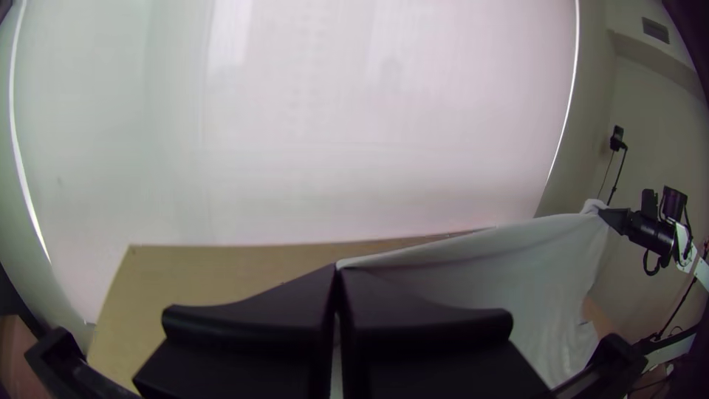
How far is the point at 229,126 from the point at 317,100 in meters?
0.171

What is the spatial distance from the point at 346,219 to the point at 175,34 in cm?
54.0

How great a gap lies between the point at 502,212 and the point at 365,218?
1.813 ft

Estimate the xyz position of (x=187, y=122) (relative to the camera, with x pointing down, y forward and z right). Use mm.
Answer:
(-148, 395, -277)

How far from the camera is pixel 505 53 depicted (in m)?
0.494

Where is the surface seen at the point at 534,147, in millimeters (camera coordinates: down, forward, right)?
(-195, 690, 691)

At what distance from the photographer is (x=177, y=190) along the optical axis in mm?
447

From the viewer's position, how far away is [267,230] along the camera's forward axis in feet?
1.806

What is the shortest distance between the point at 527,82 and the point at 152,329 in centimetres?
108.7

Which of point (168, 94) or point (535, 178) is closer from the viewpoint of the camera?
point (168, 94)

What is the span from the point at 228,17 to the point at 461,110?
0.549 meters

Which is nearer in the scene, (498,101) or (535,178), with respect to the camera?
(498,101)

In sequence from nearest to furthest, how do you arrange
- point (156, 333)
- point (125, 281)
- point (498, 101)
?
point (156, 333), point (125, 281), point (498, 101)

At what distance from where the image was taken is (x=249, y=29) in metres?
0.350

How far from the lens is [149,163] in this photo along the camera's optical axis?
0.402m

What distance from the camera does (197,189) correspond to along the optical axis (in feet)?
1.514

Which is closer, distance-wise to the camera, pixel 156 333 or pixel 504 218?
pixel 156 333

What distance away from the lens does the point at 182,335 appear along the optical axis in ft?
0.124

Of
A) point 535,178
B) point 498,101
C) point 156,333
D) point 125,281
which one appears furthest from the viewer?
point 535,178

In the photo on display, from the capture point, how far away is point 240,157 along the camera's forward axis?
46.1 cm

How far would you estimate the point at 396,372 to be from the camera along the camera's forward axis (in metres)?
0.035

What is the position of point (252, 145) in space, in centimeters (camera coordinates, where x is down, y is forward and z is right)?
(-10.9, 45.8, -16.3)

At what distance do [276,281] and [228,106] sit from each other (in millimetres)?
336
